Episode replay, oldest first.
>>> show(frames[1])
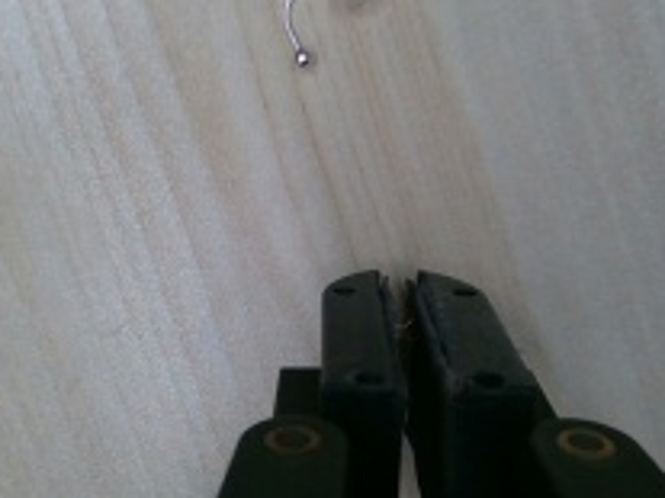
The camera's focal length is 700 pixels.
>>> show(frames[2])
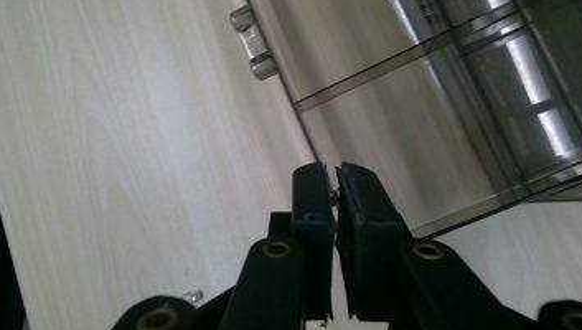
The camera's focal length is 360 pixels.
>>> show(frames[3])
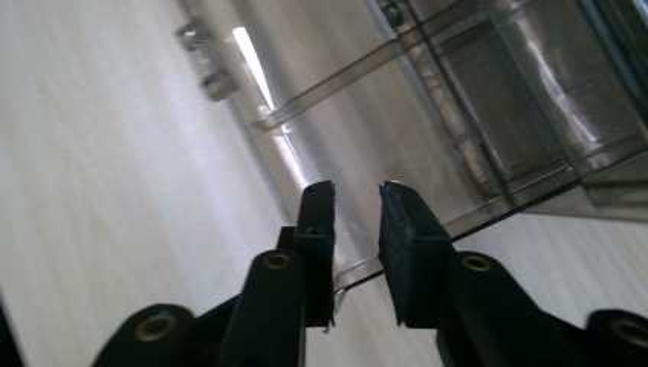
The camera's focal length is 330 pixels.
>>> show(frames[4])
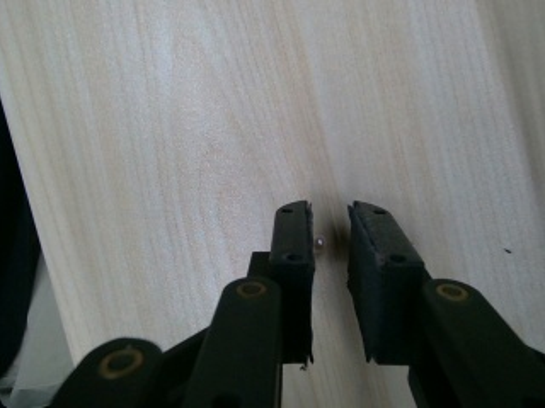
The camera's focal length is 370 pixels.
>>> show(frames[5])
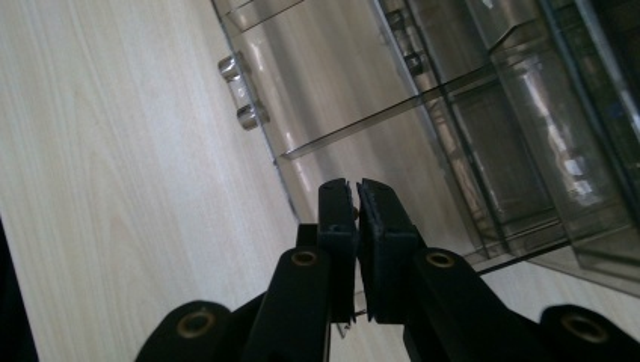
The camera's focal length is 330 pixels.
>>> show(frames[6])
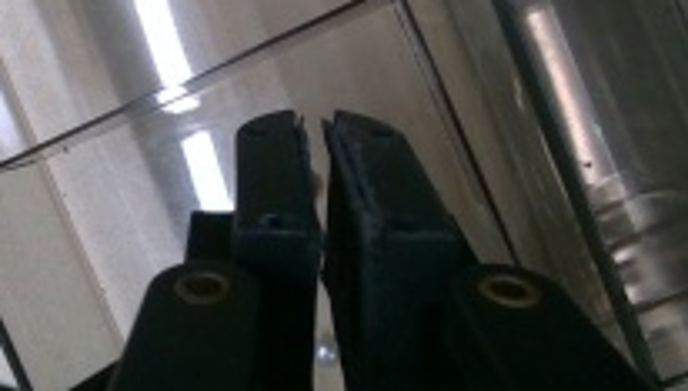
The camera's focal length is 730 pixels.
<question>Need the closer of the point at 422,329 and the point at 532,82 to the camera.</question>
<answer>The point at 422,329.</answer>
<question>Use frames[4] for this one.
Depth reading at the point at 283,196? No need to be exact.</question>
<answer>0.12 m.</answer>
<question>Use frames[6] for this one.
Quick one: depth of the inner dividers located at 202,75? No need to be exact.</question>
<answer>0.14 m.</answer>
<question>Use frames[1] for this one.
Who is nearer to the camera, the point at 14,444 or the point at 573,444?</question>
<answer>The point at 573,444.</answer>
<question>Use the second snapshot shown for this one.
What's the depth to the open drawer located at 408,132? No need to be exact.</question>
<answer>0.20 m.</answer>
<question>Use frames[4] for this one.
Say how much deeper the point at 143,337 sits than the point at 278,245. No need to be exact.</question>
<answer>0.05 m.</answer>
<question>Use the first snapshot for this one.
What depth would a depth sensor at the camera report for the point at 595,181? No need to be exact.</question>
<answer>0.11 m.</answer>
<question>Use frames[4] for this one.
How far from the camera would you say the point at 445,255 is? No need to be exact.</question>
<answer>0.11 m.</answer>
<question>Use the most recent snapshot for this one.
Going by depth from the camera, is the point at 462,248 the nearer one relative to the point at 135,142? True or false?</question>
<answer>True.</answer>
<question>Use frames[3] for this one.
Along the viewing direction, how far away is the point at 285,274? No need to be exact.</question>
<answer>0.07 m.</answer>
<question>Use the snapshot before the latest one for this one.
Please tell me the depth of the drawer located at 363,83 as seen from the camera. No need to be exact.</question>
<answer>0.19 m.</answer>
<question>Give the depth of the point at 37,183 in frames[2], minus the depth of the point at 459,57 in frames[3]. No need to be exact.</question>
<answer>0.04 m.</answer>
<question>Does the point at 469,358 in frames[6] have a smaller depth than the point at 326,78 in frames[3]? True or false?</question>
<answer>True.</answer>
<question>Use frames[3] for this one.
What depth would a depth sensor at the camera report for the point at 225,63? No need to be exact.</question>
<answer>0.18 m.</answer>
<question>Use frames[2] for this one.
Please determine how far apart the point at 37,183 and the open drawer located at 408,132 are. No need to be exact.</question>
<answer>0.22 m.</answer>
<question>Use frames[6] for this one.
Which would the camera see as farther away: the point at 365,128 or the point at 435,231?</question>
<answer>The point at 365,128.</answer>
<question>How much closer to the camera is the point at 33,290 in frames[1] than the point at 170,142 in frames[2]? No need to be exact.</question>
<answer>0.09 m.</answer>
